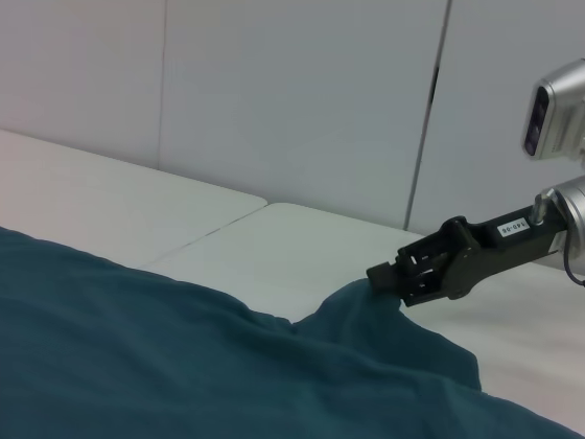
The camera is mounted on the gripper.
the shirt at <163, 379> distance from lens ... 40.6 centimeters
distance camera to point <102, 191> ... 78.3 centimeters
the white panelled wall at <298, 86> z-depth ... 81.5 centimeters
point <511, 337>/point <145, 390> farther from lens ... point <511, 337>
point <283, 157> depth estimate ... 84.5 centimeters
